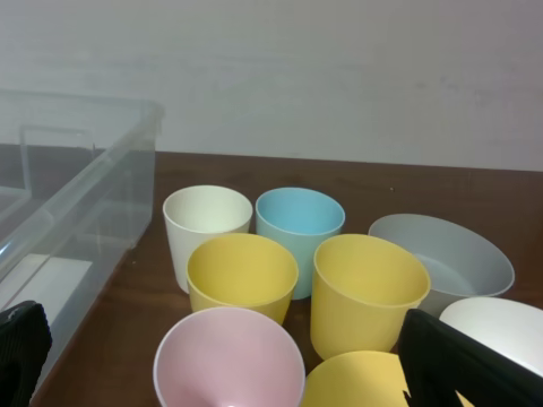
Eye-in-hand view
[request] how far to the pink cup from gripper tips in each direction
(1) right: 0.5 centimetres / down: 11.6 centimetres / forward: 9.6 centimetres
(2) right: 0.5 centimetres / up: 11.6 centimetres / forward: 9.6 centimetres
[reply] 1
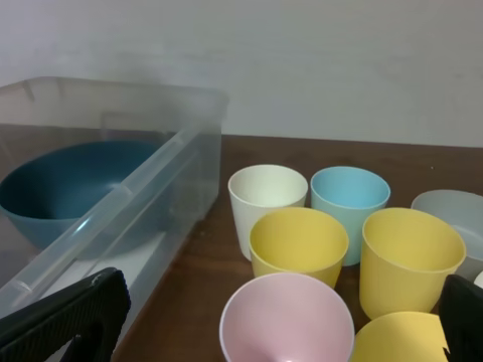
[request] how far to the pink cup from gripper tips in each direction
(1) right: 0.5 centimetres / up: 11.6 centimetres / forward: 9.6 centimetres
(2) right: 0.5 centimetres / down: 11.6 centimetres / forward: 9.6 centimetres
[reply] 2
